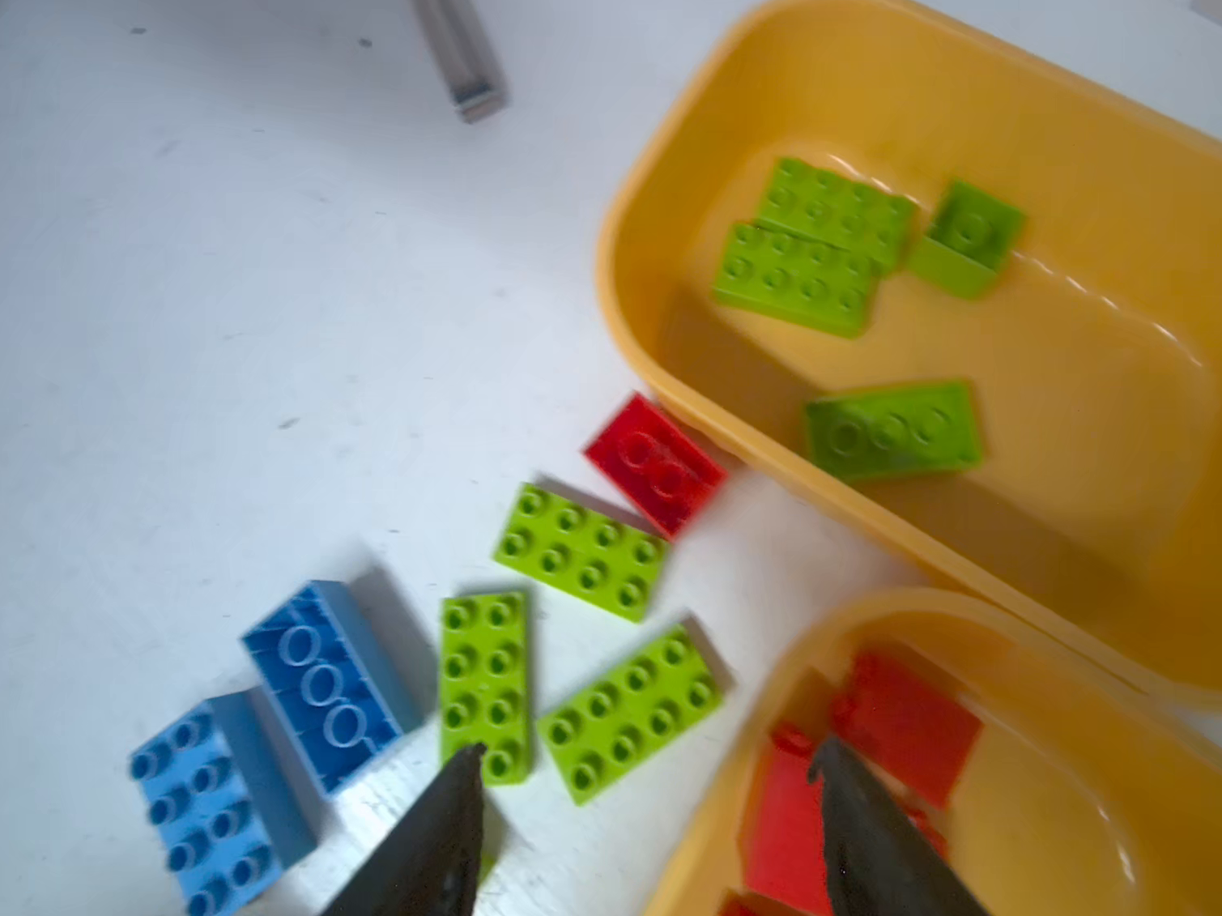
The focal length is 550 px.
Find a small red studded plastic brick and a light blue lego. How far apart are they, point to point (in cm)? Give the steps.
Small red studded plastic brick: at (643, 452), depth ≈ 21.0 cm
Light blue lego: at (227, 820), depth ≈ 18.8 cm
Gap in the image plane ≈ 18.5 cm
Depth gap = 21.0 - 18.8 = 2.2 cm
Distance = √(gap in the image plane² + depth gap²) = √(18.5² + 2.2²) = 18.6 cm
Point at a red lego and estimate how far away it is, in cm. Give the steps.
Position in the image: (908, 725)
Edge pixels: (845, 688), (963, 765)
Size in the image = √((963 - 845)² + (765 - 688)²) = 141 px
True size ≈ 4.5 cm
Distance from the camera = focal length × true size / size in the image = 550 × 4.5 / 141 = 17.6 cm
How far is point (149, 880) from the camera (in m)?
0.202
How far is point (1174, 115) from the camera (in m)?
0.257
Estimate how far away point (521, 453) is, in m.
0.232
